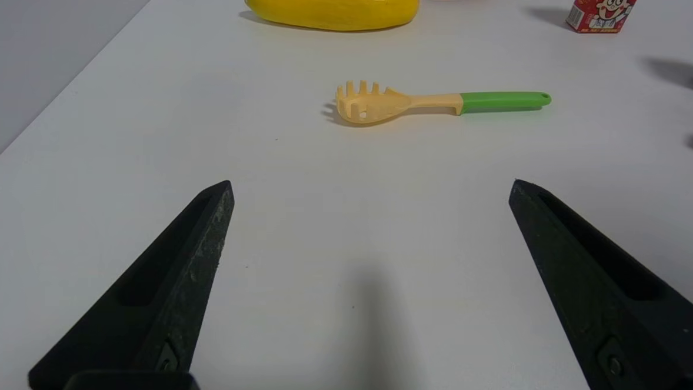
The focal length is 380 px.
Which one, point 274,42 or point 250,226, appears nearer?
point 250,226

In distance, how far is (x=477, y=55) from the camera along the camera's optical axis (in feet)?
1.411

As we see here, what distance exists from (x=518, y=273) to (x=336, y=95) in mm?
207

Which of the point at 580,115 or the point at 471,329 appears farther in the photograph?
the point at 580,115

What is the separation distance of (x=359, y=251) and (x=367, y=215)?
0.032 meters

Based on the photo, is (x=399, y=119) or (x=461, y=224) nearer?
(x=461, y=224)

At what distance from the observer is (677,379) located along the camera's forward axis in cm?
7.3

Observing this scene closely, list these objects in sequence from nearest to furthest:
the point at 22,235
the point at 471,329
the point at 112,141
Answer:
1. the point at 471,329
2. the point at 22,235
3. the point at 112,141

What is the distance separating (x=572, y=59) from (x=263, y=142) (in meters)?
0.351

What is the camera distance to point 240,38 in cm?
45.8

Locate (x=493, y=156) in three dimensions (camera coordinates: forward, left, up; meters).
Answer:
(0.316, -0.122, 0.032)

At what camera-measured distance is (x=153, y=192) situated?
286mm

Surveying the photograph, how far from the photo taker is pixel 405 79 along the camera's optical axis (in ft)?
1.298

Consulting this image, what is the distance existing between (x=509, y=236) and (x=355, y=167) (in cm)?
12.4

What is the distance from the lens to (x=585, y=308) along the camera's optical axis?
0.333ft

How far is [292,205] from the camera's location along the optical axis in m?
0.279

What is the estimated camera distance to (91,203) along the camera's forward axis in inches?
10.96

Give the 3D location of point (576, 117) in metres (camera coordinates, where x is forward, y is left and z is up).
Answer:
(0.352, -0.212, 0.071)

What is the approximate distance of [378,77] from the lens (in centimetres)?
39.9

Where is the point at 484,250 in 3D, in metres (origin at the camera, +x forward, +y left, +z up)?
(0.254, -0.092, -0.037)

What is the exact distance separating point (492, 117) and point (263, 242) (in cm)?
23.6

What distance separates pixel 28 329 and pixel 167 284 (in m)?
0.195

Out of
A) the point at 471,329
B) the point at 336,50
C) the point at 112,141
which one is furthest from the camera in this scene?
the point at 336,50
